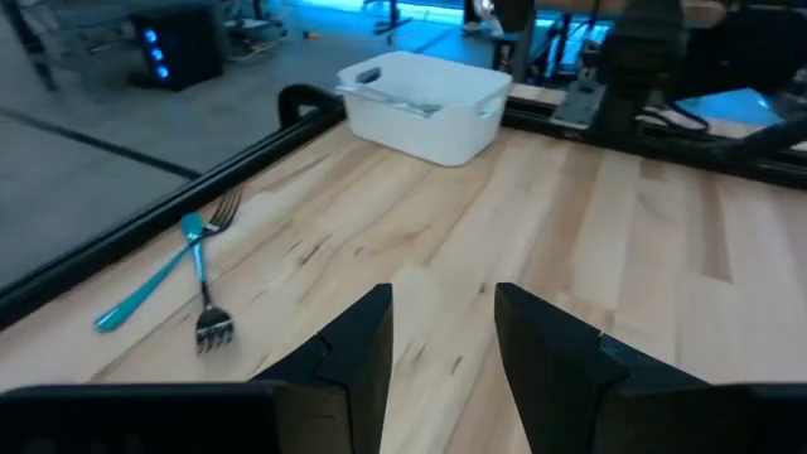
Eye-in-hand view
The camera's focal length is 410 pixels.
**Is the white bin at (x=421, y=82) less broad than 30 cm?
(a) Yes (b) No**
a

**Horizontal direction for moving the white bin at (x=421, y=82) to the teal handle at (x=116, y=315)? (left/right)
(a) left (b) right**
a

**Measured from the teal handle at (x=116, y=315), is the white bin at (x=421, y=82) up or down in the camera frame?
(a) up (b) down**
a

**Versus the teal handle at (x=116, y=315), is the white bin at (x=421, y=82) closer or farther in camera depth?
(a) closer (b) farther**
b

